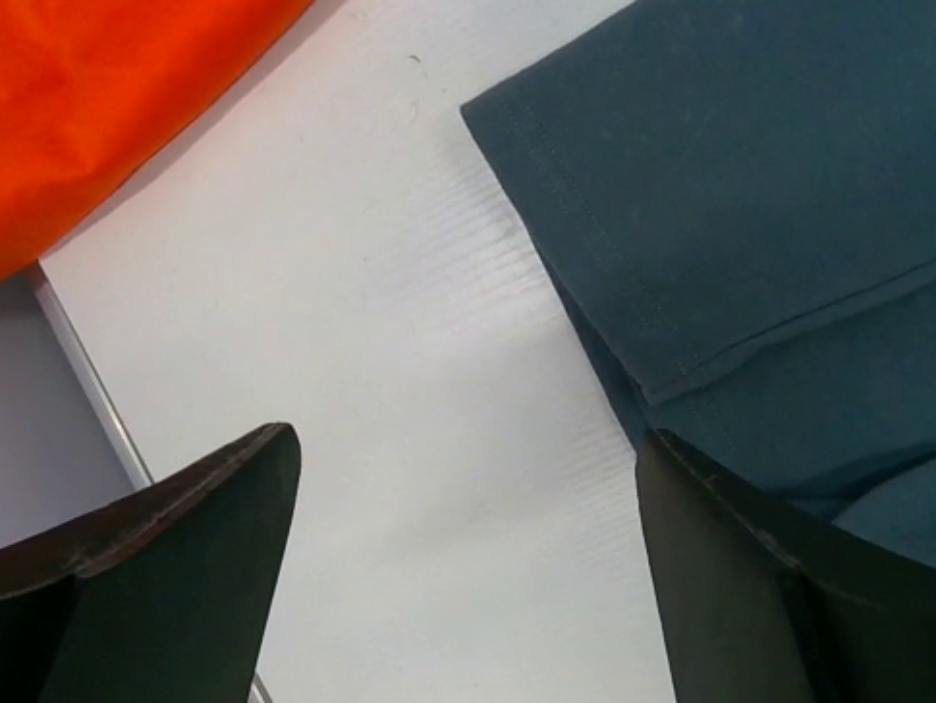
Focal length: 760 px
Relative to my fingertips, how far to the side is the bright orange cloth t-shirt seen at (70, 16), in meters? Use signs: + is right. -0.15
please estimate depth for the bright orange cloth t-shirt
Use meters. 0.27
